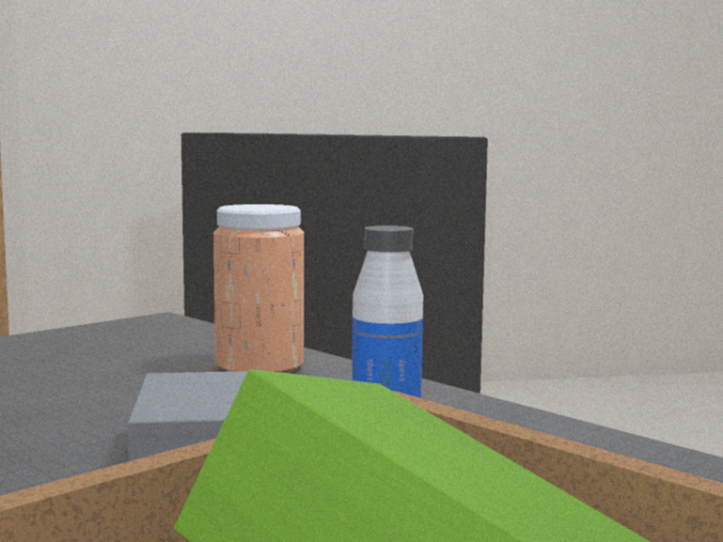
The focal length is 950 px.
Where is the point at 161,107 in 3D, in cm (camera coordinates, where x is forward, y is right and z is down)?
(281.2, -59.3, -48.5)

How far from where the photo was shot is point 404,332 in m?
0.577

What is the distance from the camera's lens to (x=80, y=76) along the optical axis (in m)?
2.756

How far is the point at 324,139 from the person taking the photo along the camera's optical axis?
1.879 m

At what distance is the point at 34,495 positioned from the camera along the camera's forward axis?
320 mm

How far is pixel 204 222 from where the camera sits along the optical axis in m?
2.206

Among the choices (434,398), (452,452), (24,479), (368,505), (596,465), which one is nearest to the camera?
(368,505)

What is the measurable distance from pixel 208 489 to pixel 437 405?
6.03 inches

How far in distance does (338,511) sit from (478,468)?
0.187ft

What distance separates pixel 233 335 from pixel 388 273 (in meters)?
0.220

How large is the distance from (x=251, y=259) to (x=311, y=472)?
46.6 centimetres

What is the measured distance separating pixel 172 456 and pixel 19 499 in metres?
0.060

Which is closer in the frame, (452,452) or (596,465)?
(452,452)

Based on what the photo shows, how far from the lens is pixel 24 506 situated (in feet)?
1.025

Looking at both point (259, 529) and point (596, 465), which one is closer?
point (259, 529)

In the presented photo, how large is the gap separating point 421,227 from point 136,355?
3.113 feet

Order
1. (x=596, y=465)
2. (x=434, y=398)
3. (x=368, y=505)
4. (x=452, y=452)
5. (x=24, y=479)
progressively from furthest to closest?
(x=434, y=398) > (x=24, y=479) > (x=596, y=465) > (x=452, y=452) > (x=368, y=505)

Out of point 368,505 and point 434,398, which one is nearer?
point 368,505

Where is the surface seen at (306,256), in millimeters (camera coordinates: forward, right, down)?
(1953, -112, -29)

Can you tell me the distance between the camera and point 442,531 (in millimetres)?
263

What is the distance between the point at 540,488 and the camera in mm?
327

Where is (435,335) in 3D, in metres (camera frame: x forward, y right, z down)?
(1.775, 0.139, 0.121)

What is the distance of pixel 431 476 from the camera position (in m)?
0.272
